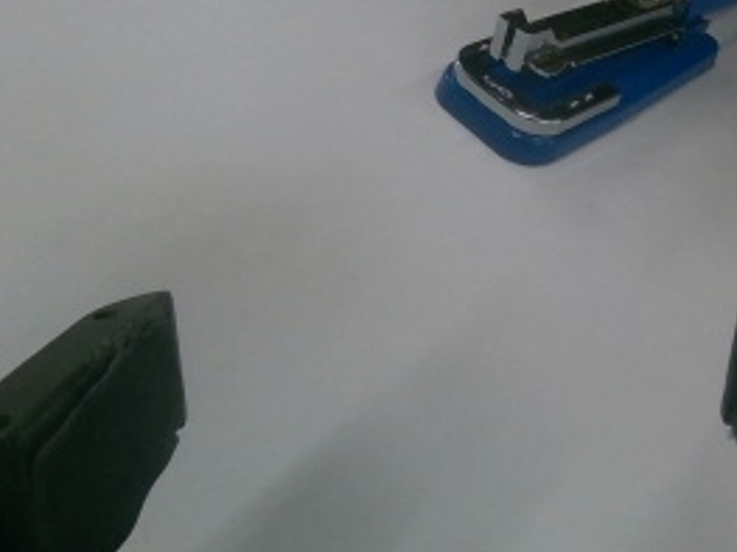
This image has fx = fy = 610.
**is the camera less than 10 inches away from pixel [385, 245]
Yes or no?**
Yes.

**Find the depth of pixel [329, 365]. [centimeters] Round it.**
Approx. 16 centimeters.

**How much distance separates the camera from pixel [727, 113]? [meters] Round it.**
Approx. 0.25 meters.

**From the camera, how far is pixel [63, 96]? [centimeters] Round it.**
Approx. 22 centimeters.

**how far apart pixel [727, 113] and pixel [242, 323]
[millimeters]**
Approx. 219 millimeters.

